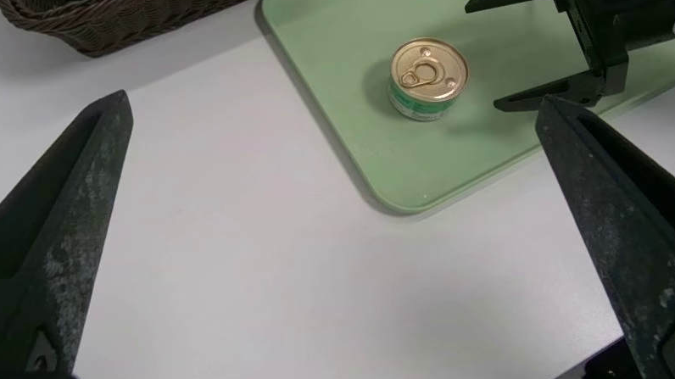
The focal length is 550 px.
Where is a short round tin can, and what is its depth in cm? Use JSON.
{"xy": [427, 83], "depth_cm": 45.6}
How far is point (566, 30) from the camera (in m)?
0.521
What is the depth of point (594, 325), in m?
0.392
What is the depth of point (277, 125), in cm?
48.1
